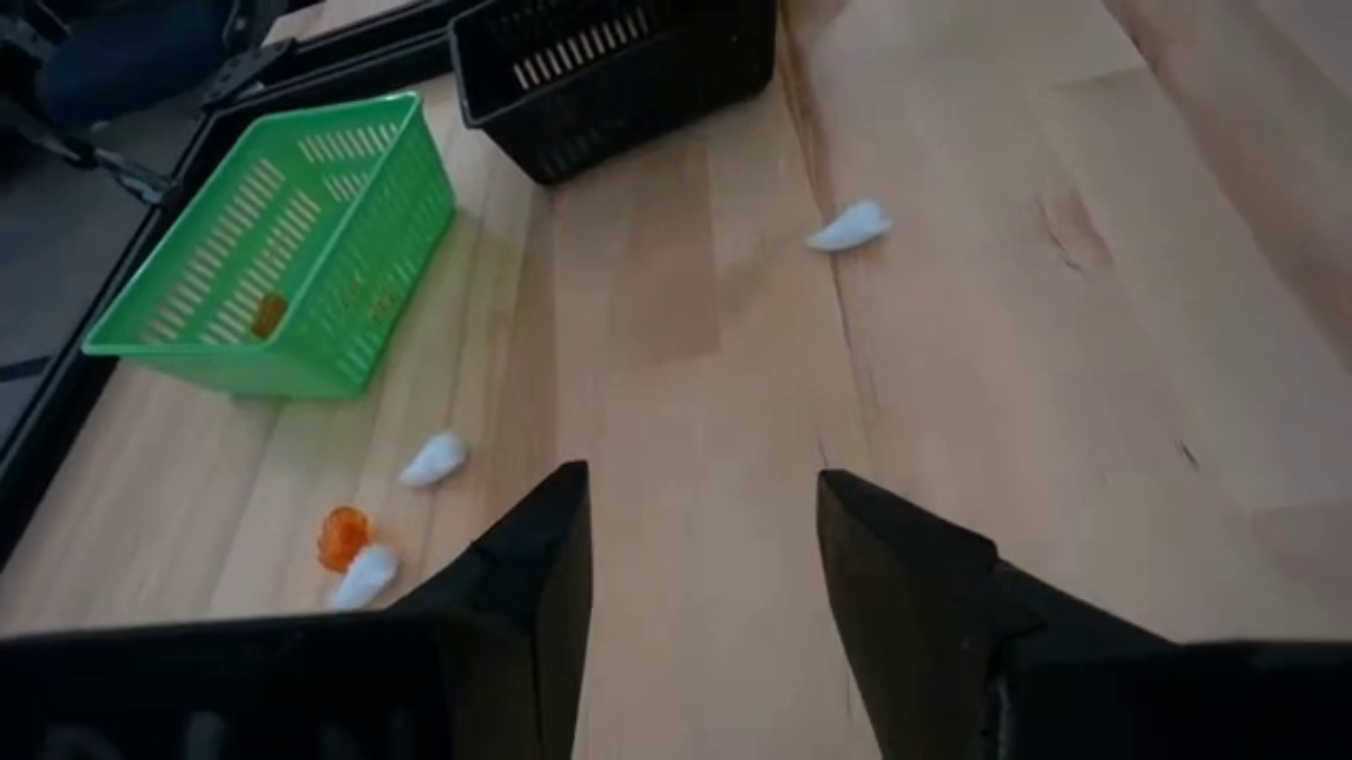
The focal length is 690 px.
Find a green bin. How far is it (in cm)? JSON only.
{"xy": [222, 317], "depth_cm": 33.5}
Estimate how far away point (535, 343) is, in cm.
29.0
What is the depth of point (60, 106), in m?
1.589
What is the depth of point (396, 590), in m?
0.244
